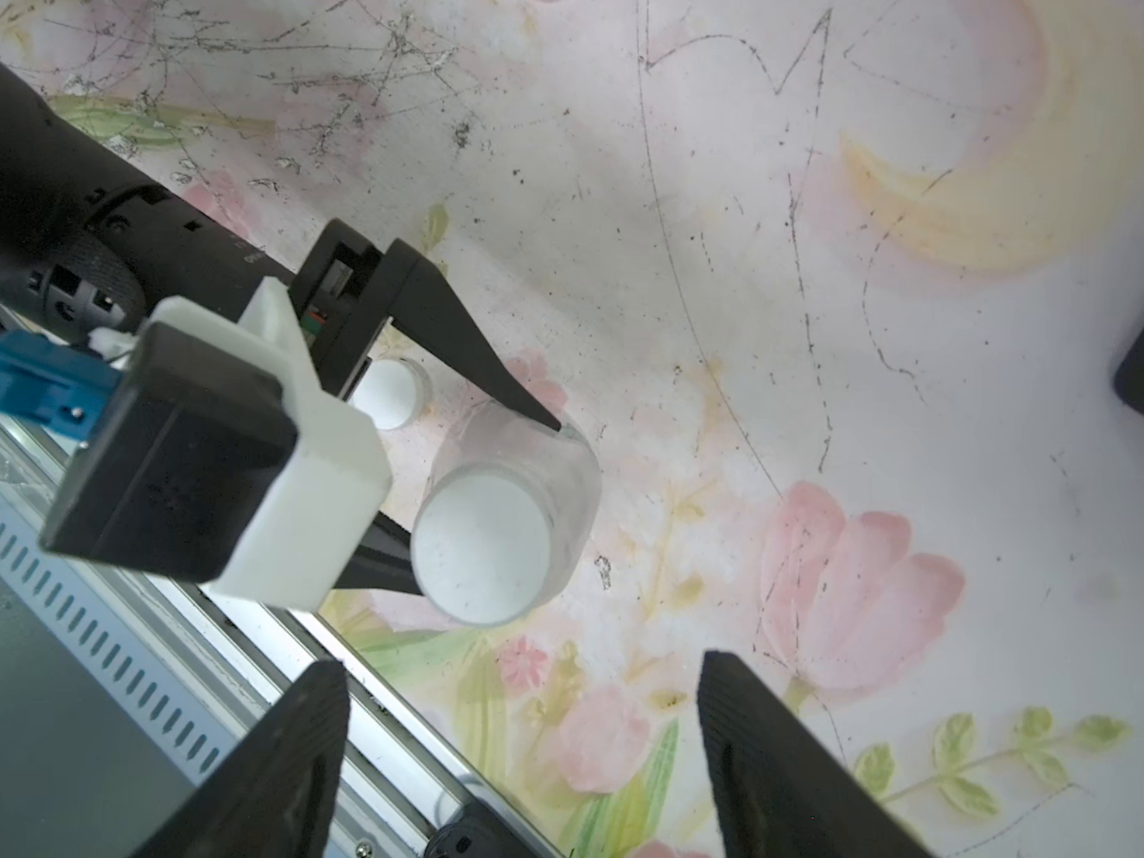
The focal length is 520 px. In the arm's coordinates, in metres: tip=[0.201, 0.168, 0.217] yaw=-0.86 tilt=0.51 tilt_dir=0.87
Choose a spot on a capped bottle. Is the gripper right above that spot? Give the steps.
Capped bottle: pixel (506, 520)
Where the gripper would land: (535, 601)
Offset right in the image ≈ -0.008 m
Offset up in the image ≈ 0.020 m
Image right, in the arm's axes = (cos(yaw), sin(yaw)) = (cos(-0.86), sin(-0.86)) = (0.652, -0.758)
Image up, in the arm's axes = (-sin(yaw), cos(yaw)) = (0.758, 0.652)
Move = offset right × image right + offset up × image up = -0.008 × (0.652, -0.758) + 0.020 × (0.758, 0.652) = (0.010, 0.019) m
New position = tip + move = (0.201, 0.168) + (0.010, 0.019) = (0.211, 0.187) m
Distance to move = √(0.010² + 0.019²) = 0.021 m
Lined up (within 0.02 m)? 0.021 ≥ 0.02, so no
